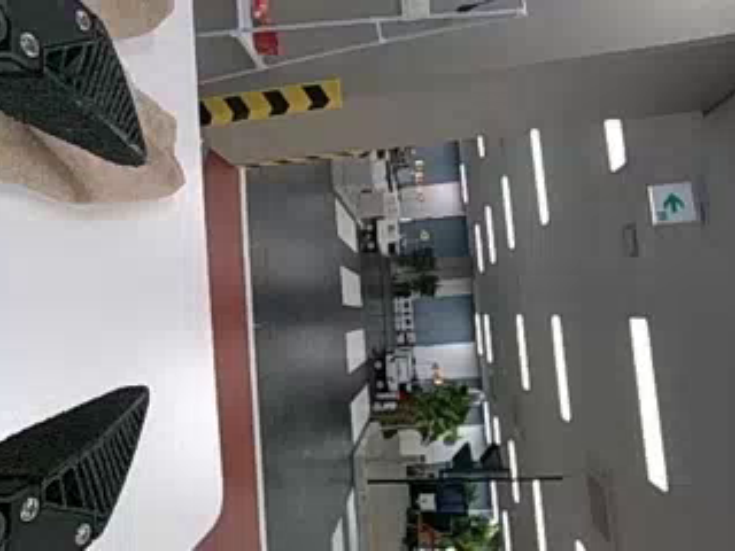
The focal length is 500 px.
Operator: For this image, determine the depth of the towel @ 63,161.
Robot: Roughly 0.38 m.
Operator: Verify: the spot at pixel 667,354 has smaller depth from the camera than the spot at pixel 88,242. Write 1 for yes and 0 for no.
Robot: 0
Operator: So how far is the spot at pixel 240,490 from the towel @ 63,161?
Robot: About 2.87 m apart.
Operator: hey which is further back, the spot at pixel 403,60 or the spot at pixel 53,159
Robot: It's the spot at pixel 403,60.
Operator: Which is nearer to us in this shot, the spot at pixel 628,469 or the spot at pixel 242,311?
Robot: Closer: the spot at pixel 242,311
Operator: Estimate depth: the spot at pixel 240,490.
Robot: It's about 2.87 m away.
